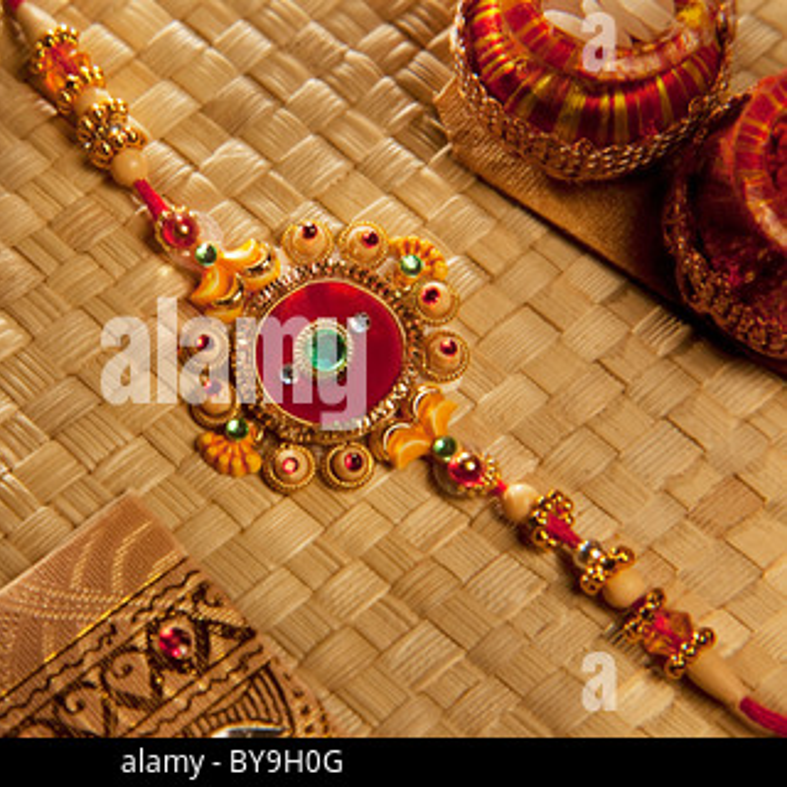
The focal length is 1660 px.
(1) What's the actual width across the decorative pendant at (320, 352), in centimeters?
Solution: I'd put it at 4.0 cm.
